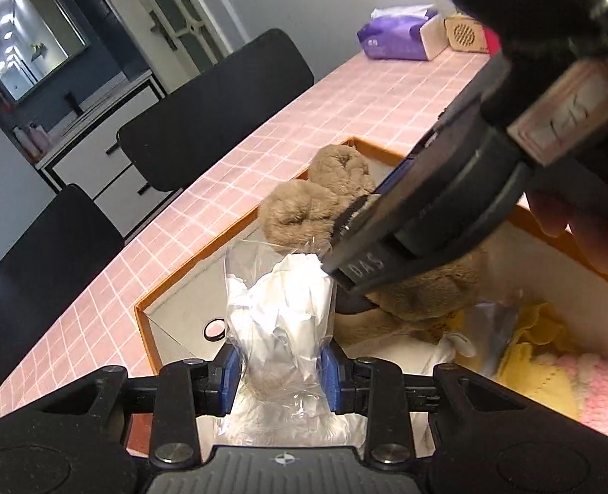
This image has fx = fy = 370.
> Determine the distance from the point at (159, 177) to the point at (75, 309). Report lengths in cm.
approx. 29.7 centimetres
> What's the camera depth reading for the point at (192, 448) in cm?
approx. 6.0 centimetres
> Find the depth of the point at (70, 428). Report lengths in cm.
approx. 5.8 centimetres
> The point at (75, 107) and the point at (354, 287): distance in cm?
approx. 239.6 centimetres
